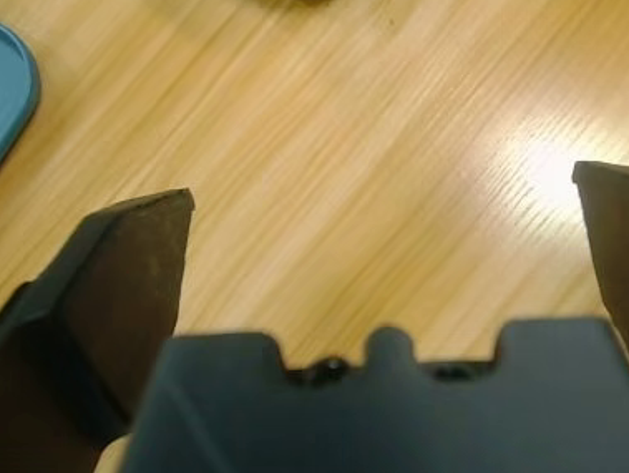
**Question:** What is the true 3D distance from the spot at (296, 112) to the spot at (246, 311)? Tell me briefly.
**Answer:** Looks like 10.7 centimeters.

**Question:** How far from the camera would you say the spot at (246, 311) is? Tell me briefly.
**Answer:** 25.8 centimeters.

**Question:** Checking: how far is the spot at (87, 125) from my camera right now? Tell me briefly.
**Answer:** Looks like 27.5 centimeters.

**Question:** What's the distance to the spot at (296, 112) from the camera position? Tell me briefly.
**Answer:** Depth: 26.2 centimeters.

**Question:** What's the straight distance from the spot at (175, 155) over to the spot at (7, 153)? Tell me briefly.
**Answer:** Straight line: 8.8 centimeters.

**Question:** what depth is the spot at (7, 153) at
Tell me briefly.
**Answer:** 27.9 centimeters.

